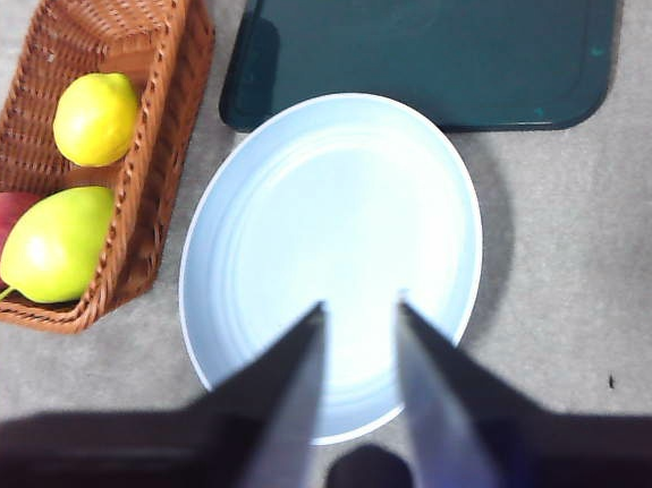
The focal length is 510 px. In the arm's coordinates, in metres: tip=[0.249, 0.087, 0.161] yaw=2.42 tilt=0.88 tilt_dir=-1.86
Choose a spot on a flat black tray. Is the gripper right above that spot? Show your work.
Flat black tray: at (445, 23)
Going straight down, the gripper lands at: (503, 389)
Error right in the image ≈ -0.008 m
Error up in the image ≈ 0.215 m
Image right, in the arm's axes = (cos(yaw), sin(yaw)) = (cos(2.42), sin(2.42)) = (-0.751, 0.661)
Image up, in the arm's axes = (-sin(yaw), cos(yaw)) = (-0.661, -0.751)
Move = error right × image right + error up × image up = -0.008 × (-0.751, 0.661) + 0.215 × (-0.661, -0.751) = (-0.136, -0.167) m
Goal = tip + move = (0.249, 0.087) + (-0.136, -0.167) = (0.113, -0.080) m
Length of the move = √((-0.136)² + (-0.167)²) = 0.215 m
Lined up (within 0.02 m)? 0.215 ≥ 0.02, so no
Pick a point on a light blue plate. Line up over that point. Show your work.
Light blue plate: at (330, 239)
Going straight down, the gripper lands at: (503, 389)
Error right in the image ≈ -0.094 m
Error up in the image ≈ 0.090 m
Image right, in the arm's axes = (cos(yaw), sin(yaw)) = (cos(2.42), sin(2.42)) = (-0.751, 0.661)
Image up, in the arm's axes = (-sin(yaw), cos(yaw)) = (-0.661, -0.751)
Move = error right × image right + error up × image up = -0.094 × (-0.751, 0.661) + 0.090 × (-0.661, -0.751) = (0.011, -0.130) m
Goal = tip + move = (0.249, 0.087) + (0.011, -0.130) = (0.260, -0.043) m
Length of the move = √(0.011² + (-0.130)²) = 0.130 m
Lined up before moving (within 0.02 m)? 0.130 ≥ 0.02, so no
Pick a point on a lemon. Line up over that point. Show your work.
Lemon: at (95, 118)
Going straight down, the gripper lands at: (503, 389)
Error right in the image ≈ -0.258 m
Error up in the image ≈ 0.189 m
Image right, in the arm's axes = (cos(yaw), sin(yaw)) = (cos(2.42), sin(2.42)) = (-0.751, 0.661)
Image up, in the arm's axes = (-sin(yaw), cos(yaw)) = (-0.661, -0.751)
Move = error right × image right + error up × image up = -0.258 × (-0.751, 0.661) + 0.189 × (-0.661, -0.751) = (0.069, -0.312) m
Goal = tip + move = (0.249, 0.087) + (0.069, -0.312) = (0.318, -0.225) m
Length of the move = √(0.069² + (-0.312)²) = 0.320 m
Lined up before moving (within 0.02 m)? 0.320 ≥ 0.02, so no
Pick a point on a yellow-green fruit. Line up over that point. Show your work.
Yellow-green fruit: at (56, 244)
Going straight down, the gripper lands at: (503, 389)
Error right in the image ≈ -0.254 m
Error up in the image ≈ 0.088 m
Image right, in the arm's axes = (cos(yaw), sin(yaw)) = (cos(2.42), sin(2.42)) = (-0.751, 0.661)
Image up, in the arm's axes = (-sin(yaw), cos(yaw)) = (-0.661, -0.751)
Move = error right × image right + error up × image up = -0.254 × (-0.751, 0.661) + 0.088 × (-0.661, -0.751) = (0.133, -0.234) m
Goal = tip + move = (0.249, 0.087) + (0.133, -0.234) = (0.382, -0.147) m
Length of the move = √(0.133² + (-0.234)²) = 0.269 m
Lined up before moving (within 0.02 m)? 0.269 ≥ 0.02, so no
